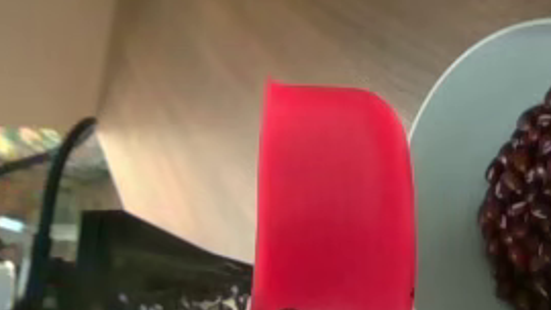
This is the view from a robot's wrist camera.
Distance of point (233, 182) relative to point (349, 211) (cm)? 45.6
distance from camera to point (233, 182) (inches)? 22.2
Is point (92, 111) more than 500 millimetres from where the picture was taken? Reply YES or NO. YES.
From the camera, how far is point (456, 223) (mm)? 231
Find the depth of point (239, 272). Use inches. 11.1
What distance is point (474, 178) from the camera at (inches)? 9.2
